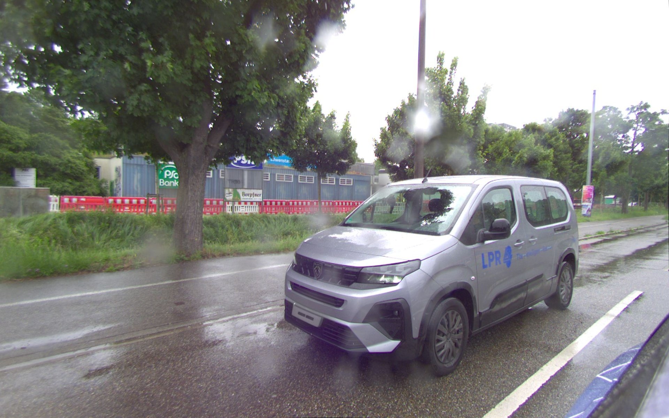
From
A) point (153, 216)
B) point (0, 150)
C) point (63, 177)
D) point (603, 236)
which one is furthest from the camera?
point (63, 177)

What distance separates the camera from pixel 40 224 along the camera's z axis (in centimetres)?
1123

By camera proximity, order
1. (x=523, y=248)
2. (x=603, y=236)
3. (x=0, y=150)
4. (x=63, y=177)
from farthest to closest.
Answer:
(x=63, y=177) → (x=0, y=150) → (x=603, y=236) → (x=523, y=248)

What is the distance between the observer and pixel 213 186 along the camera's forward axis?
31921 millimetres

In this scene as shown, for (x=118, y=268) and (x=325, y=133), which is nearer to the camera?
(x=118, y=268)

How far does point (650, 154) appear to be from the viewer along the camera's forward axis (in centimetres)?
3815

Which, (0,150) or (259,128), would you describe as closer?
(259,128)

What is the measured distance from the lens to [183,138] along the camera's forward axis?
7.42 m

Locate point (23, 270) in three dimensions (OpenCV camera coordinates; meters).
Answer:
(-5.28, 1.08, 5.96)

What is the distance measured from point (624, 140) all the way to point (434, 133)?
38038mm

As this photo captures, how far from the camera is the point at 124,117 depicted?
6481 millimetres

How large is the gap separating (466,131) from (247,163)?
407 inches

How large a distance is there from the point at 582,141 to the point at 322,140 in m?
38.3

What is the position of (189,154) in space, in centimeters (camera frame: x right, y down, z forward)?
(-312, -107, 765)

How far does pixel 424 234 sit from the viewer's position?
10.6 feet

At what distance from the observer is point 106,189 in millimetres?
31503

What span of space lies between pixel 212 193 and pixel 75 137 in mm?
25018

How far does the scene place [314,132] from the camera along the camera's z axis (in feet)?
63.7

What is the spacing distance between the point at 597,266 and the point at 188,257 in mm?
9276

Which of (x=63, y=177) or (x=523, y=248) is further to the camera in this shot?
(x=63, y=177)

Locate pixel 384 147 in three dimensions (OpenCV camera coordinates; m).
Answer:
(3.93, -4.03, 25.16)

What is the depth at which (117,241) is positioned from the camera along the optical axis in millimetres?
12012

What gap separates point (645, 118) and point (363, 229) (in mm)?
50318
